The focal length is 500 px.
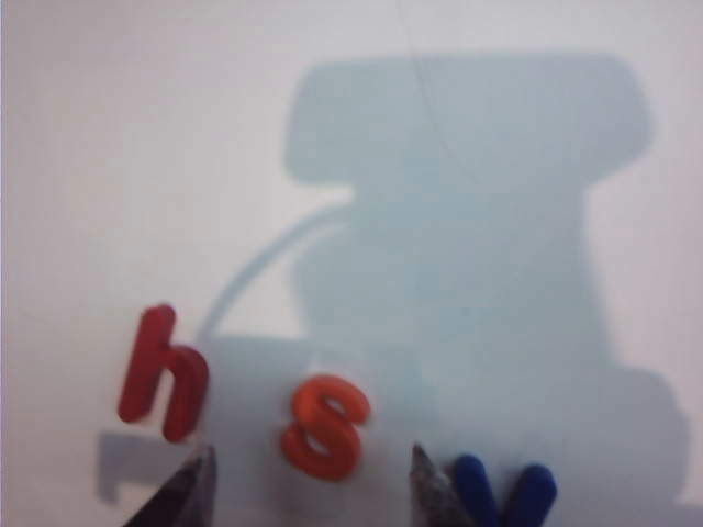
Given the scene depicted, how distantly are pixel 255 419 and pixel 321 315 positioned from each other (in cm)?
3.2

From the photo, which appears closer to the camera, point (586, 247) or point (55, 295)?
point (586, 247)

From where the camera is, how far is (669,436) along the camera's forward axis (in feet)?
0.362

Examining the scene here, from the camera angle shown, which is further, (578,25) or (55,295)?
(55,295)

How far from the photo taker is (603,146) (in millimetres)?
110

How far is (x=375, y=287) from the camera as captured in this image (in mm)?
121

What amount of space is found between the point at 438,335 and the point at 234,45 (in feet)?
0.286

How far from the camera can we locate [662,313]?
0.359 ft

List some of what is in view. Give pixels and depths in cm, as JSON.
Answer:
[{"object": "white table", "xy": [166, 165], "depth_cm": 13.0}]

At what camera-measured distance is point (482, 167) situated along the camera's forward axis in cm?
11.5

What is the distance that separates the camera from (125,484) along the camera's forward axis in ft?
0.445

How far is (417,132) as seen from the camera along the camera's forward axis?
11.7 cm

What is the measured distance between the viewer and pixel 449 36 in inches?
4.52

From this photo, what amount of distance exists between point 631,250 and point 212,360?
0.103 metres

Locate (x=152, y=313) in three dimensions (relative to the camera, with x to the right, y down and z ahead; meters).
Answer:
(-0.053, 0.013, 0.128)

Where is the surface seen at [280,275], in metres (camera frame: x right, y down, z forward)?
(-0.019, 0.003, 0.125)

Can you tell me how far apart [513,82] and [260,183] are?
0.064 metres
